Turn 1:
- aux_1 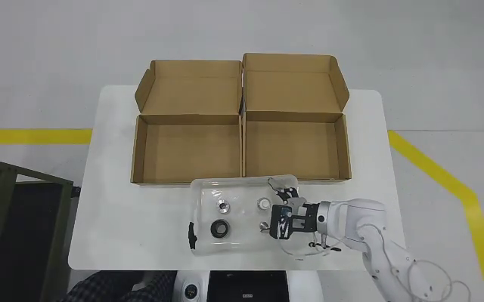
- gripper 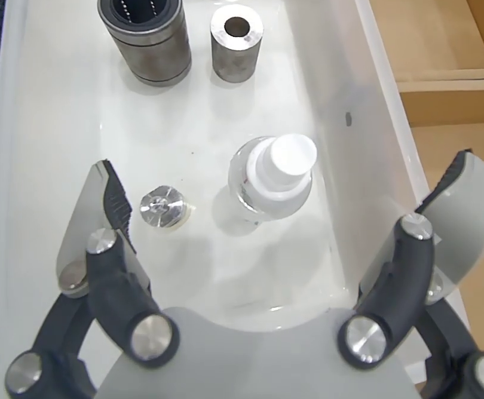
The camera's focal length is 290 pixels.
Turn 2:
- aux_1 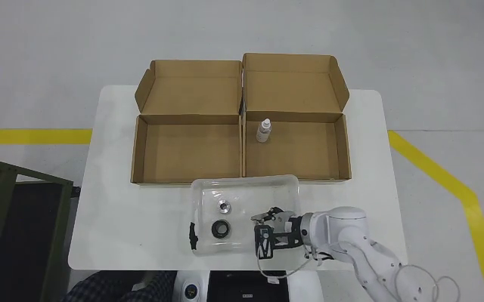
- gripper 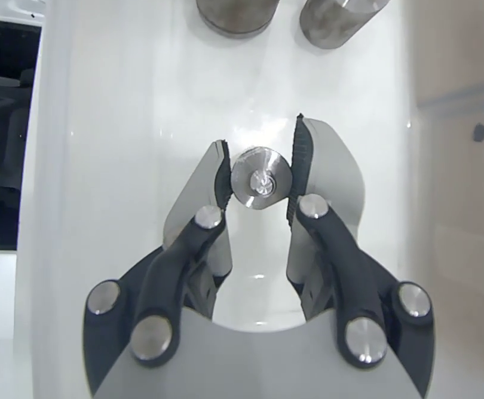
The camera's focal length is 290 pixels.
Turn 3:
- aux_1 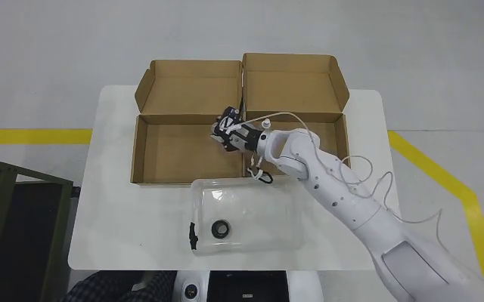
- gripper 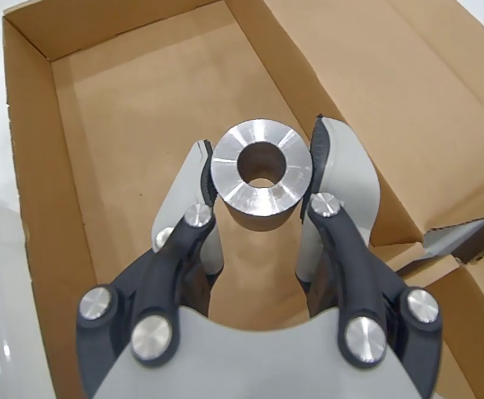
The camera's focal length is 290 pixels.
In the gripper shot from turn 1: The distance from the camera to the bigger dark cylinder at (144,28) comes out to 16 centimeters.
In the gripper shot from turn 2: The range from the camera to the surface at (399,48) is 18 centimeters.
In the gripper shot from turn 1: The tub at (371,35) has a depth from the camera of 14 centimeters.
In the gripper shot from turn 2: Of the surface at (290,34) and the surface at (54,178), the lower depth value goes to the surface at (54,178).
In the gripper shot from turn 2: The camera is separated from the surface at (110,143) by 14 centimeters.
